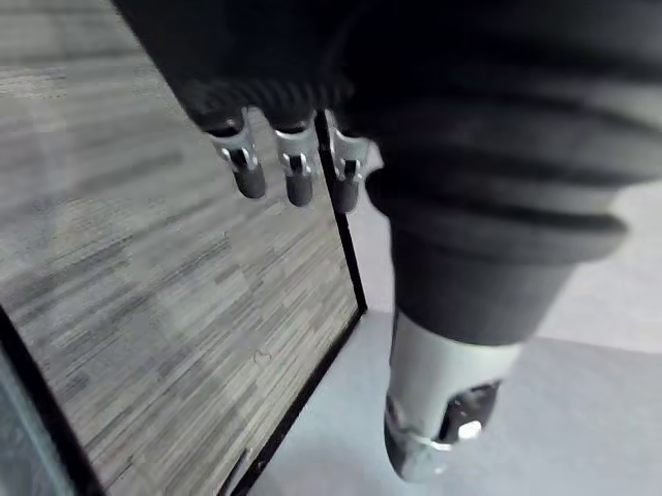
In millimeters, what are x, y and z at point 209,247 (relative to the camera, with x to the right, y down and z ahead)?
(-329, -25, 796)

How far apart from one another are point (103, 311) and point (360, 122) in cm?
71.5

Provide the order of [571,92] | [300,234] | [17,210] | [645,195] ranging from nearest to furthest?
[571,92]
[17,210]
[645,195]
[300,234]

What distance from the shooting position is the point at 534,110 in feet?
0.16

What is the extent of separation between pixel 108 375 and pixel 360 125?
0.76 meters

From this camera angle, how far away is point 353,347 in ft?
4.07

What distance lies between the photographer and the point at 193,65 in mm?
67

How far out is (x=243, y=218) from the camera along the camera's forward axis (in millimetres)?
890

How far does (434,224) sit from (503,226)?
0.01m

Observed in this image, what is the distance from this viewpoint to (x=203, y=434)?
2.647 feet

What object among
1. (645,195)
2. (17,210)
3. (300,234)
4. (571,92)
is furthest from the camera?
(300,234)

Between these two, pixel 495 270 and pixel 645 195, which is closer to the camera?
pixel 495 270

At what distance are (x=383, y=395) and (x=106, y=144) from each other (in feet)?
3.30

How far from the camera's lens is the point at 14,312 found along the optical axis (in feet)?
1.61

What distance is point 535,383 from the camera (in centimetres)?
97.4

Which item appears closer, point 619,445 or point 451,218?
point 451,218

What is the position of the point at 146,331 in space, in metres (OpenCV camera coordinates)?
(-0.412, 0.158, 0.672)

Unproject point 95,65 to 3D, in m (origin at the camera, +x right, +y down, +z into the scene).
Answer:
(-0.442, -0.349, 0.567)

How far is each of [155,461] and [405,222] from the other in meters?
0.89

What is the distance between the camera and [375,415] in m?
0.99

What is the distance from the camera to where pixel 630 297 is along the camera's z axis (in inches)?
35.83

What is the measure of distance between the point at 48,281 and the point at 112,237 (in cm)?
12.5

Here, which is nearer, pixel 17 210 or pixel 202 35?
pixel 202 35
